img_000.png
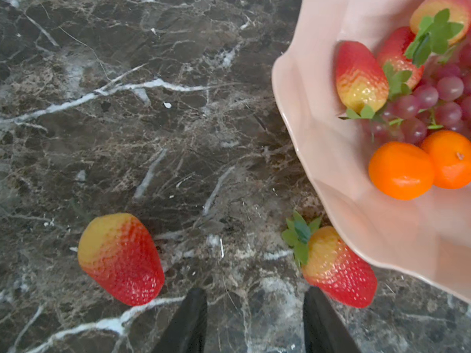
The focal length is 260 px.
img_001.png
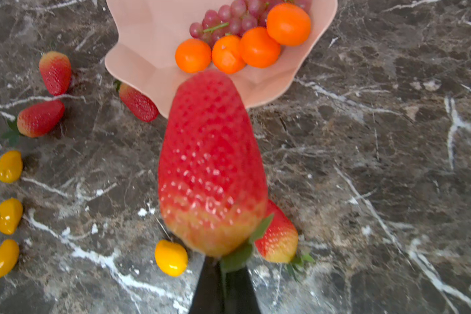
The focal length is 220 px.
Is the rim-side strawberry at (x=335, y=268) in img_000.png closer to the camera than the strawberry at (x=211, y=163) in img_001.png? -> No.
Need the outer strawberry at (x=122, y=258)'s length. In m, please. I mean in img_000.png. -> 0.060
